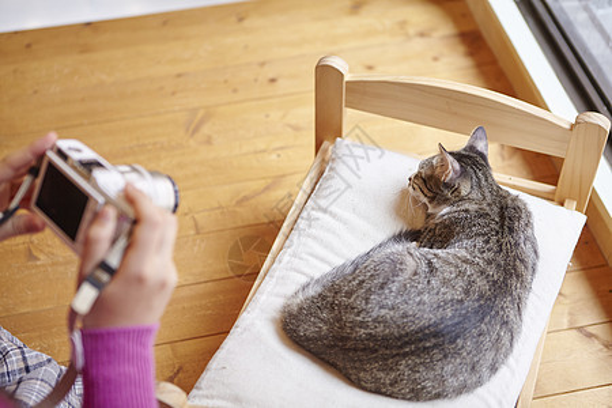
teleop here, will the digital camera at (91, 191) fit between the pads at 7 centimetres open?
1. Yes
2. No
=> 2
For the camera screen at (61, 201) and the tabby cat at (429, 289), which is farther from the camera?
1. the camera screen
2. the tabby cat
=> 2
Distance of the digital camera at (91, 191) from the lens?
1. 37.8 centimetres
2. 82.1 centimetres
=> 2
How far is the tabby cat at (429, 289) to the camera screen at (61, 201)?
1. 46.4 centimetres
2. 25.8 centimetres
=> 1
